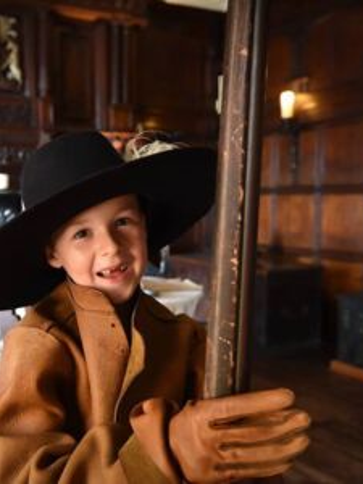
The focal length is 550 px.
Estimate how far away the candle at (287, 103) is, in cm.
469.9
